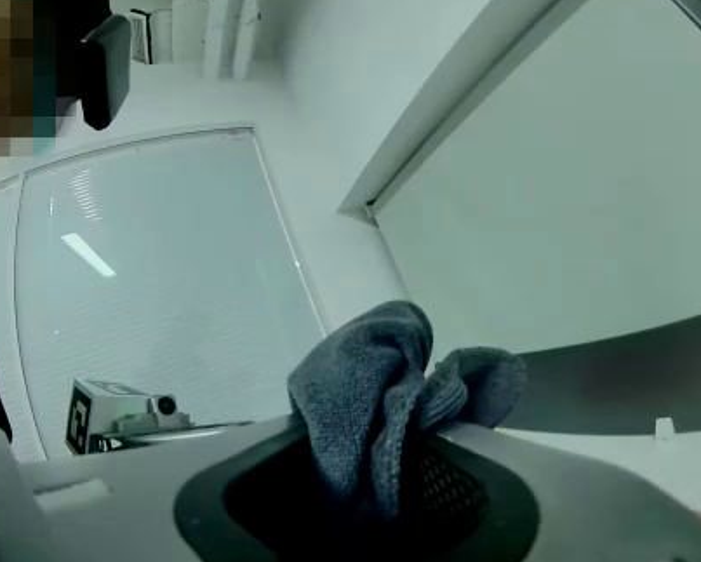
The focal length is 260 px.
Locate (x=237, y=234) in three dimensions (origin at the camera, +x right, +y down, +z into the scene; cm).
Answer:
(-46.5, -19.2, 103.3)

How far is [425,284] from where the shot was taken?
1.02m

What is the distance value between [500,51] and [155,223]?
51.76 inches

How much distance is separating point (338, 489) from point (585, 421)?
68.0 centimetres

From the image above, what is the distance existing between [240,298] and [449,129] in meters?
0.95

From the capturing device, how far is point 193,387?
81.7 cm

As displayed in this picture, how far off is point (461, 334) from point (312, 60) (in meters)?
1.44

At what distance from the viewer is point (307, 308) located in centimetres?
103.9

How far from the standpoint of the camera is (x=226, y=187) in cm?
107.4

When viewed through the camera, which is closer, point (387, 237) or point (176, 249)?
point (176, 249)

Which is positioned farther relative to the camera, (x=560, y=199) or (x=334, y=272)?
(x=334, y=272)

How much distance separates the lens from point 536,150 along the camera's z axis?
54.3 centimetres

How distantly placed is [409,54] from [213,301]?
105.1 centimetres

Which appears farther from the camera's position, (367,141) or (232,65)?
(232,65)

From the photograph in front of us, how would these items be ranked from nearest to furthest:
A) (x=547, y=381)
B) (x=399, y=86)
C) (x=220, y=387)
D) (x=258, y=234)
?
(x=547, y=381), (x=399, y=86), (x=220, y=387), (x=258, y=234)

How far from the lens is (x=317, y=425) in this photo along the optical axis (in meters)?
0.09

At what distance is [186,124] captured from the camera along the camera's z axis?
3.560ft

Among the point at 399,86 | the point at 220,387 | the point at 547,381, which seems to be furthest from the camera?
the point at 220,387

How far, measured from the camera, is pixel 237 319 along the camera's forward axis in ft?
3.09

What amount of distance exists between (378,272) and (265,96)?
1188 millimetres

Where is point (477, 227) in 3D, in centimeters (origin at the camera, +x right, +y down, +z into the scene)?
(39.7, -17.1, 76.3)

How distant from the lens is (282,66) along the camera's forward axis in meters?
1.39

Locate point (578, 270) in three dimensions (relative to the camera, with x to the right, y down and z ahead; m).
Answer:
(0.568, -0.027, 0.527)
